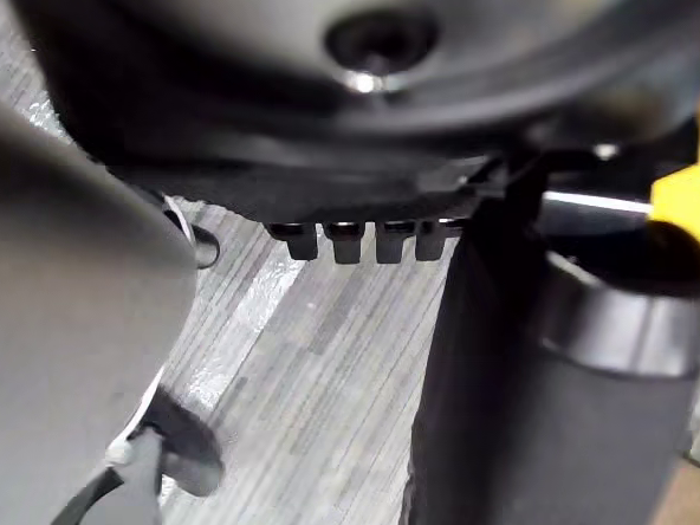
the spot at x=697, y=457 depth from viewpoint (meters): 0.77
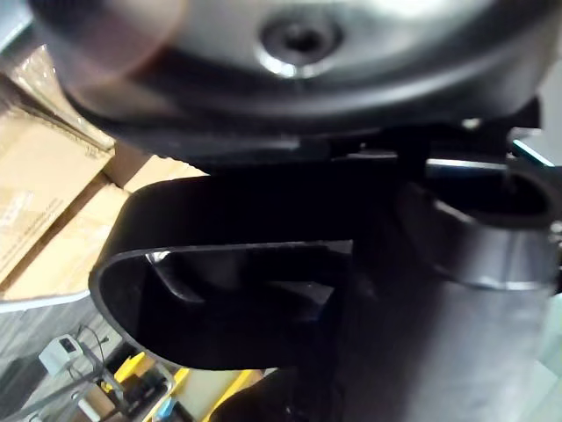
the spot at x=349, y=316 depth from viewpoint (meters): 0.07
